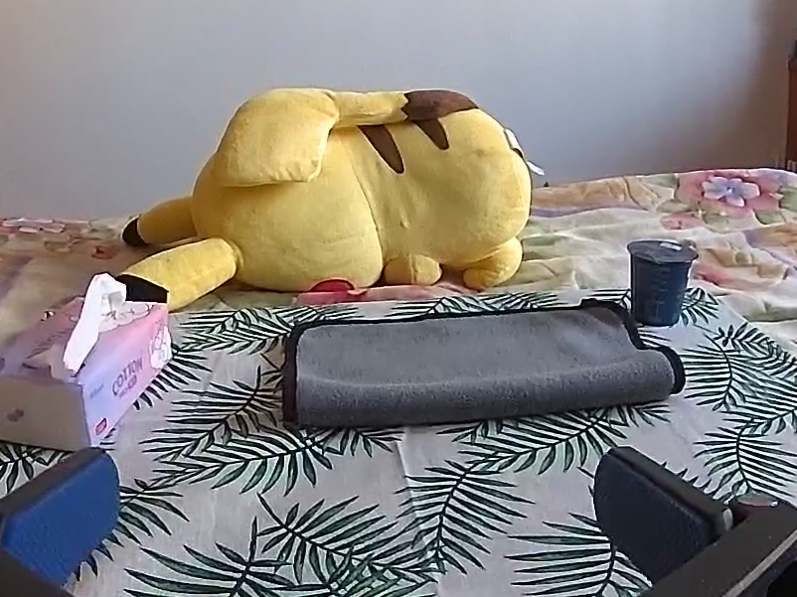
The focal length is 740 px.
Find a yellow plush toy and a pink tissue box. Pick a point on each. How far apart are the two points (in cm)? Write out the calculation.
Yellow plush toy: at (363, 189), depth: about 80.6 cm
Pink tissue box: at (32, 408), depth: about 46.1 cm
Offset in the image plane: about 29.2 cm
Depth offset = 80.6 - 46.1 = 34.5 cm
Straight-line distance = sqrt(offset in the image plane^2 + depth offset^2) = sqrt(29.2^2 + 34.5^2) = 45.2 cm
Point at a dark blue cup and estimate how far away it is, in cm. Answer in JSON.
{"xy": [661, 264], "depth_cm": 62.9}
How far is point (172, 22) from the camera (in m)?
1.70
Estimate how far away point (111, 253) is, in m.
0.94
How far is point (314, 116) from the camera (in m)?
0.79
